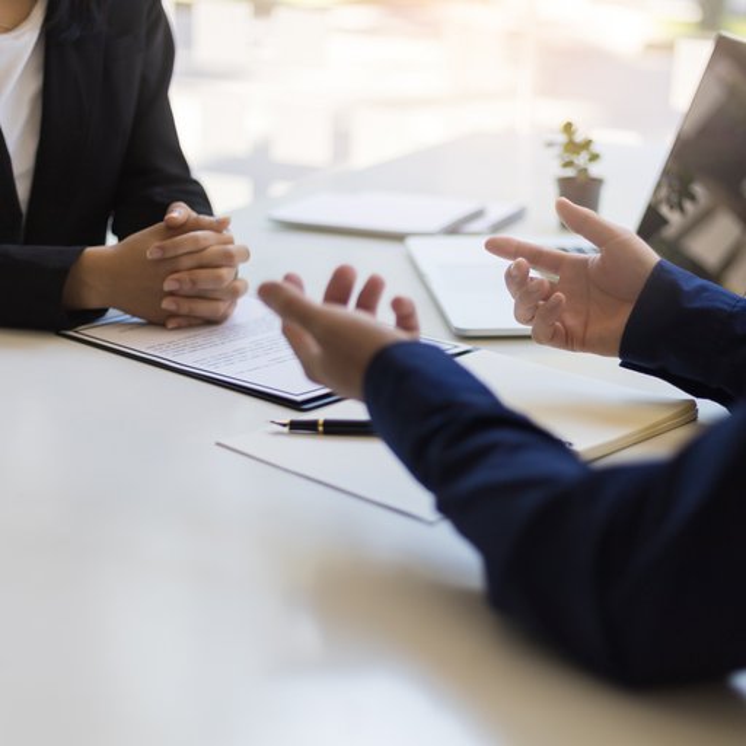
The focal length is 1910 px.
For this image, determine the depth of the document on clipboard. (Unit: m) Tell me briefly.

Maybe 1.81 metres.

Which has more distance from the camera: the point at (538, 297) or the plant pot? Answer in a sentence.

The plant pot is further.

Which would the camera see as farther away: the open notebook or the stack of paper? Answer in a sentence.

The stack of paper is the farther one.

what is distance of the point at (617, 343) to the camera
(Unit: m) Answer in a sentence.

The depth is 1.75 metres.

